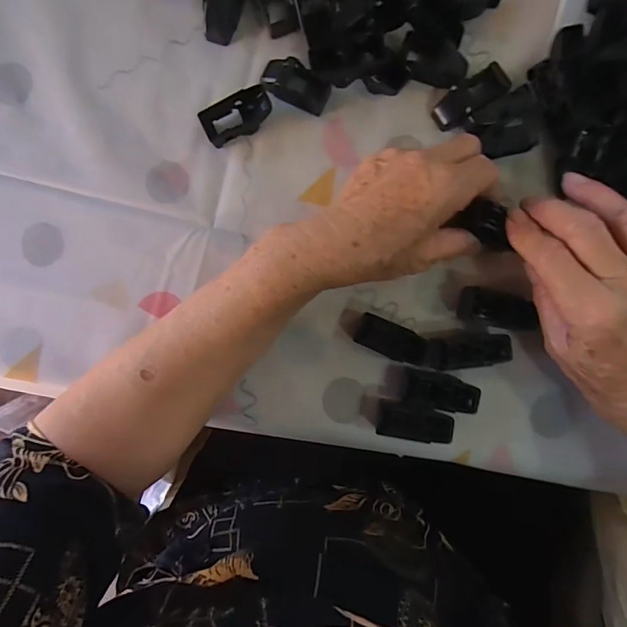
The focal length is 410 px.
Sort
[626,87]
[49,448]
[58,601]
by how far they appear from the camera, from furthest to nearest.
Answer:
[626,87]
[49,448]
[58,601]

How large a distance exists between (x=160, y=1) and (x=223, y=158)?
122 mm

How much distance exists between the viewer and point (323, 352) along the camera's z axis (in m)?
0.29

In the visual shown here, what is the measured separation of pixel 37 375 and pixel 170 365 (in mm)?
138

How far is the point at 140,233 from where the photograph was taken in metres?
0.30

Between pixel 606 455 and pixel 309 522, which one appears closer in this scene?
pixel 606 455

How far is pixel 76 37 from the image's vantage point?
0.30m

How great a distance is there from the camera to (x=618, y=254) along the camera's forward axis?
0.727ft

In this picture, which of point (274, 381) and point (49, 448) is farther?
point (274, 381)

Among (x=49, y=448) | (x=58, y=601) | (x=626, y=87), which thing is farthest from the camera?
(x=626, y=87)

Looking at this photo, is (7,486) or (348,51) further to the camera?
(348,51)

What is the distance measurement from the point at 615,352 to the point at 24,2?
1.507ft

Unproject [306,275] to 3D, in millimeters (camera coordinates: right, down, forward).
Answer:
(-4, -21, 231)

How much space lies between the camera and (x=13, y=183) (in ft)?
0.99

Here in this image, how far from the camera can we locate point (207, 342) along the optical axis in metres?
0.24

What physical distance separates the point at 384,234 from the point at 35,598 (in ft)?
0.79

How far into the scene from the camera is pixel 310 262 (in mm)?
230

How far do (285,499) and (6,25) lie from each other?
16.72 inches

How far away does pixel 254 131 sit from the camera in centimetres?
29.4

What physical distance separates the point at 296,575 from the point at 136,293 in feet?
0.73

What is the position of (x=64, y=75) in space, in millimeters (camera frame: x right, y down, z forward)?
(-183, -175, 300)

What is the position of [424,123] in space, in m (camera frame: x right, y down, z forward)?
(0.080, -0.137, 0.294)

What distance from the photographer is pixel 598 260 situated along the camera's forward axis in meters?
0.23
